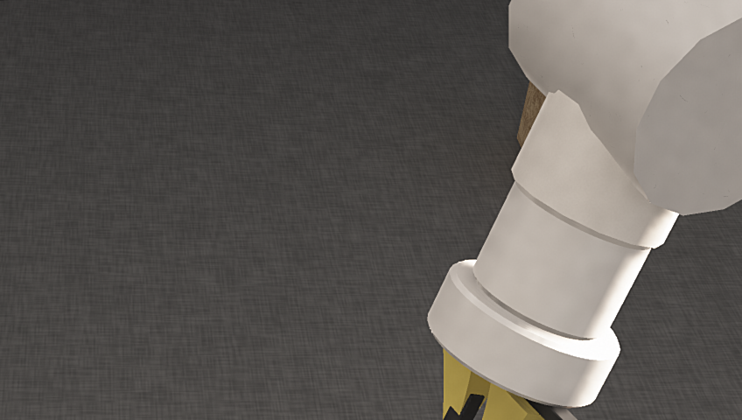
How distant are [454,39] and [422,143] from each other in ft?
1.759

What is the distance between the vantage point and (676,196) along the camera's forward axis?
0.561 m

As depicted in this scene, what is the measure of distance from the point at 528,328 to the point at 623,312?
2329 millimetres

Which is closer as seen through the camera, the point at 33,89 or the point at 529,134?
the point at 529,134

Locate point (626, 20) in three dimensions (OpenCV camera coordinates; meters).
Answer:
(0.096, -0.071, 0.544)

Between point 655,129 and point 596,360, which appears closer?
point 655,129

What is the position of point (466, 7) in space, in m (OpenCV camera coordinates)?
(0.258, -0.545, 3.901)

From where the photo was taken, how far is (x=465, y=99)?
3.486 meters

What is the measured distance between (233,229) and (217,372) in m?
0.436

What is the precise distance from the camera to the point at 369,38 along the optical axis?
3.680m

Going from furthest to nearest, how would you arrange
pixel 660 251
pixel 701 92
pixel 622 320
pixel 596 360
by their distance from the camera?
pixel 660 251 > pixel 622 320 > pixel 596 360 > pixel 701 92

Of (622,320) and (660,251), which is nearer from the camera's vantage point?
(622,320)

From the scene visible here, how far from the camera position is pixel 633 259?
586 mm

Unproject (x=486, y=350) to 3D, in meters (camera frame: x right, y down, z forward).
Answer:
(0.047, 0.057, 0.586)

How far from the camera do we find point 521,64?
613mm

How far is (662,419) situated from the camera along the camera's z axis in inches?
103.05

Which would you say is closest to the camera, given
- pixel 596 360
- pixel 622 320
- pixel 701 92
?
pixel 701 92

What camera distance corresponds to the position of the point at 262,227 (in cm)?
294.0

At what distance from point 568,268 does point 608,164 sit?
46mm

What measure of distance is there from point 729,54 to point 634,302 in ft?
7.931

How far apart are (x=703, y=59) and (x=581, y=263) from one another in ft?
0.329

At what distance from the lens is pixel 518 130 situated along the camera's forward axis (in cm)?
335.1

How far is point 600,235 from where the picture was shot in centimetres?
57.6
